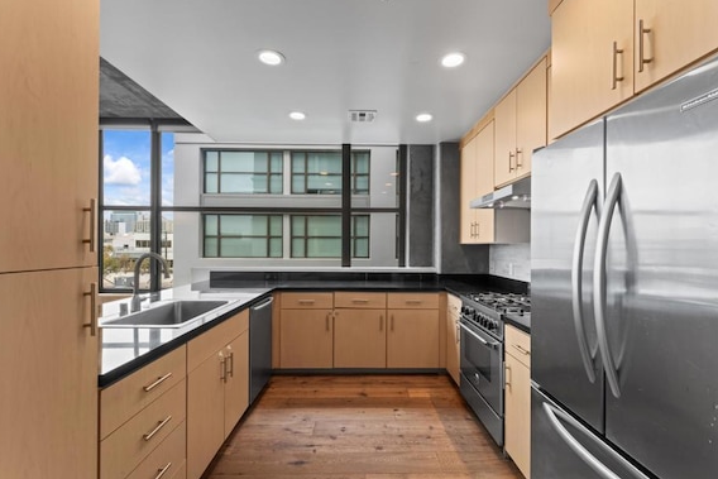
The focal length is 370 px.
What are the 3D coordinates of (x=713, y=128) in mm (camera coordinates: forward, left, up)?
(748, -734, 229)

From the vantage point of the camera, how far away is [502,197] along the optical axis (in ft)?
7.53

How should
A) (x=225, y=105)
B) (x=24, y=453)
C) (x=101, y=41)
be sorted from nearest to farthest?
(x=24, y=453) → (x=101, y=41) → (x=225, y=105)

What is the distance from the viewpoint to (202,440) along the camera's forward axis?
188cm

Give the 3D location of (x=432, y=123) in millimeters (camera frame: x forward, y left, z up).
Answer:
(3373, -683, 1066)

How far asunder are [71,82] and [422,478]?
2284mm

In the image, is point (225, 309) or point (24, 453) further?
point (225, 309)

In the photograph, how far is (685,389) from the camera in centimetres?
79

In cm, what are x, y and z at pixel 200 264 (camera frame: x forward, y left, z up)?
(466, 200, -32)

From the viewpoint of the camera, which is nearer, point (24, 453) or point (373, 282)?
point (24, 453)

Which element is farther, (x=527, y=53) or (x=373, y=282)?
(x=373, y=282)

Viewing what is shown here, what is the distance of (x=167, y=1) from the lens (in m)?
1.73

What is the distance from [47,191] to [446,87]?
2.39 metres

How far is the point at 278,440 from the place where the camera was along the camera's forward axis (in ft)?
7.84

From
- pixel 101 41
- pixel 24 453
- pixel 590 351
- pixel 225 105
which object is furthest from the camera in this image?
pixel 225 105

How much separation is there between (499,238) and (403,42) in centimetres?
169

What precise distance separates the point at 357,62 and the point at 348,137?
1593 millimetres

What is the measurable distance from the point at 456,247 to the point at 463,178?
73 centimetres

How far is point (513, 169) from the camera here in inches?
97.4

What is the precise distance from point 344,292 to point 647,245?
2856 mm

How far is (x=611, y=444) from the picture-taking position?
1.04 metres

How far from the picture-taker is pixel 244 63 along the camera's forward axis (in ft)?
7.58

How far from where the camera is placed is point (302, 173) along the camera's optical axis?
5330 millimetres
